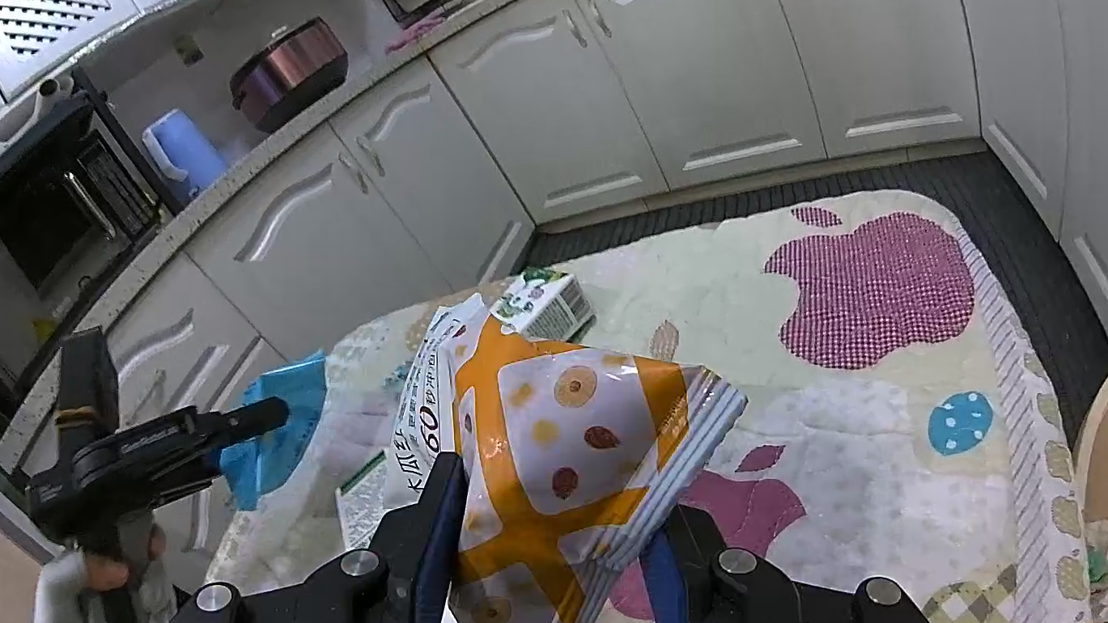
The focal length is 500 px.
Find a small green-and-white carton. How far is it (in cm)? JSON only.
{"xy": [549, 306], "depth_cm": 30.6}
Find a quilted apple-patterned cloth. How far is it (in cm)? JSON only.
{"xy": [873, 286], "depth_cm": 22.8}
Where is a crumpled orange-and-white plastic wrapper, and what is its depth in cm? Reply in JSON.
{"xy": [574, 455], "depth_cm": 9.0}
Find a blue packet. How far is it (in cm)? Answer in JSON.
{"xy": [290, 399], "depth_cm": 28.9}
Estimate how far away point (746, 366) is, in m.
0.24
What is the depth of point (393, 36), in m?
1.53
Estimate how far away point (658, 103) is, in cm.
114.8
